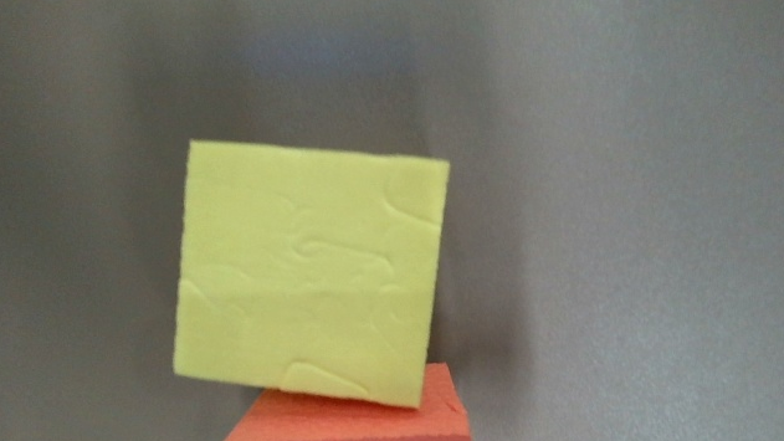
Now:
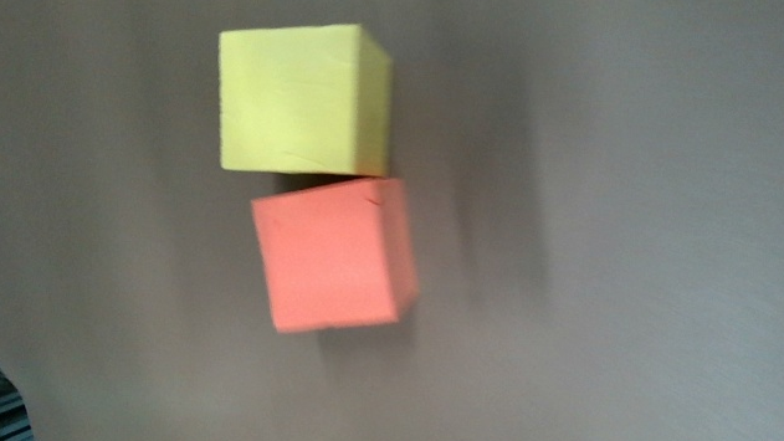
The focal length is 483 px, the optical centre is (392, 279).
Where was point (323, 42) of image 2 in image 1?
[386, 182]
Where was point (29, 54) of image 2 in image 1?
out of view
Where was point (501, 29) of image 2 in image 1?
[618, 164]
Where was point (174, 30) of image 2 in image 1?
[96, 93]
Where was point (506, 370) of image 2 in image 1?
out of view
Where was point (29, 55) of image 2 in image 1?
out of view
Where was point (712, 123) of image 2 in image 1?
out of view
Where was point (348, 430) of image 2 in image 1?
out of view
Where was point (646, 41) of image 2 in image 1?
out of view
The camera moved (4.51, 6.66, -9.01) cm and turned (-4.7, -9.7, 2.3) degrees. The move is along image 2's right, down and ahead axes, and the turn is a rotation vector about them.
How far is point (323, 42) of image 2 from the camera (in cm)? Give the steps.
Match in image 1: (386, 182)
Lens distortion: small
With the camera's turn undone = (386, 182) rotated by (4.7, 9.7, -2.3) degrees = (464, 137)
Parallax in x = 464 - 323 = 141 px
Pixels from centre = 464 - 392 = 72 px
Depth = (focal length × move right - pixels from centre × move ahead) / parallax = (483 × 4.51 - 72 × (-9.01)) / 141 = (2178.33 - (-648.72)) / 141 = 2827.05 / 141 = 20.1 cm
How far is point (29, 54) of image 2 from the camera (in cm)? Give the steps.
Match in image 1: out of view, so can't triangulate
Depth by eye ≈ 34.2 cm
